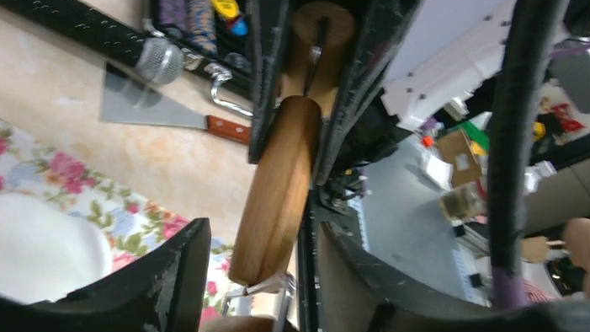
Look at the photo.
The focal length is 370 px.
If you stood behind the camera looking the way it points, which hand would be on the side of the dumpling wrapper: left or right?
Left.
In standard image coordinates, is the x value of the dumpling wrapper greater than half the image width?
No.
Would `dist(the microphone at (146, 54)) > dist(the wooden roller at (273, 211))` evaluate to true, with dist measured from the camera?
Yes.
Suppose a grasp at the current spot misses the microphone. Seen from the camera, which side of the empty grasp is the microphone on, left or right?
Left.
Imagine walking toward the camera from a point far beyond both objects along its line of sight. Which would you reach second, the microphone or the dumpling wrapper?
The dumpling wrapper.
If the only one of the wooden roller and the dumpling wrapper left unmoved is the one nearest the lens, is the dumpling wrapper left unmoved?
No.
